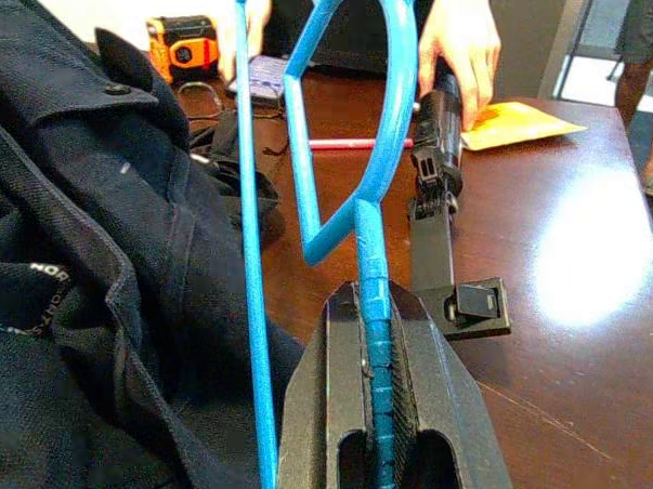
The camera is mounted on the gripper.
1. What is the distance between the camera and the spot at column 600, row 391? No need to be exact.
Looks like 230 mm.
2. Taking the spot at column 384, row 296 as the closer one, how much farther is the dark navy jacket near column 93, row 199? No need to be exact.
Around 80 mm, I think.
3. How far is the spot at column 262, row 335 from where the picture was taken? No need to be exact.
Around 149 mm.
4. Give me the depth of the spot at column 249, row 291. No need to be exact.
164 mm.
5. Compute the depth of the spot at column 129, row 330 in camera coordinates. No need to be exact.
149 mm or so.
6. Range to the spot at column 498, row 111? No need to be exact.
Estimated at 522 mm.
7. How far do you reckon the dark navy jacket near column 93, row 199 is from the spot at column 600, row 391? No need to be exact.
Somewhere around 260 mm.
